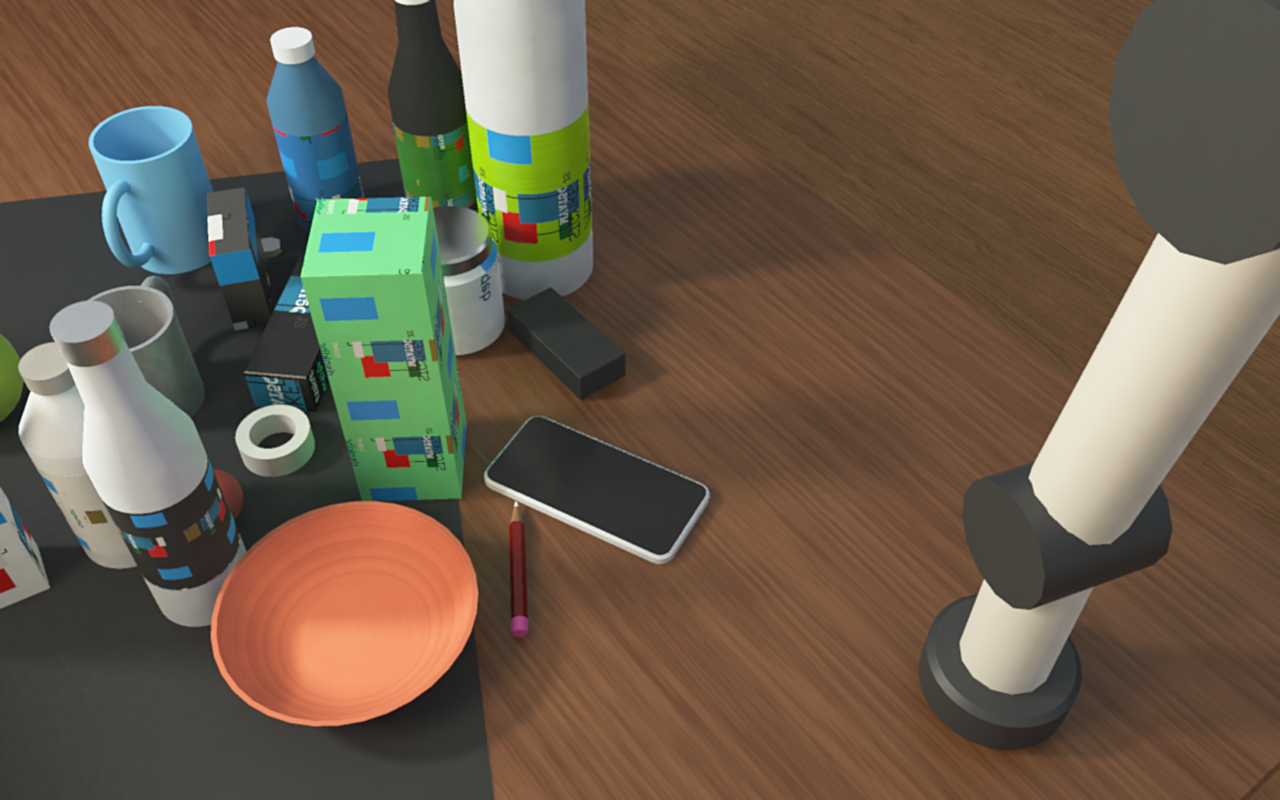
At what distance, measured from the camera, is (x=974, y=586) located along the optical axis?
2.464ft

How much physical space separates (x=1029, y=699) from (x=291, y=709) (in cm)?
41.6

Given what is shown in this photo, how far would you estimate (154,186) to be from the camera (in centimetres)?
89.0

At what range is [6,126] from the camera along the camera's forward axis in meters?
1.091

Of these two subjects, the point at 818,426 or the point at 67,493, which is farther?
the point at 818,426

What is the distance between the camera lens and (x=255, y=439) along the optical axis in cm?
82.3

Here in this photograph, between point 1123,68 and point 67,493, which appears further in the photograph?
point 67,493

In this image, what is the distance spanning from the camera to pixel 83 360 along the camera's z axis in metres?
0.577

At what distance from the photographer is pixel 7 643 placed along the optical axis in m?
0.719

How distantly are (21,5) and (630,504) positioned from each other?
3.052 feet

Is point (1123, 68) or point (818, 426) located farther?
point (818, 426)

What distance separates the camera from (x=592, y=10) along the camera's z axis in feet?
9.142

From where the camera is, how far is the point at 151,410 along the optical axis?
61.9 cm

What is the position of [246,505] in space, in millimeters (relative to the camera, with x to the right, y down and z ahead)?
(-265, 71, 791)

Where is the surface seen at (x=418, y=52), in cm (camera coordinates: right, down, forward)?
(-16.0, -25.1, 84.9)

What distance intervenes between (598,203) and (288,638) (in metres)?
0.471

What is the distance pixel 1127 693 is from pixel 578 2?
1.824 feet
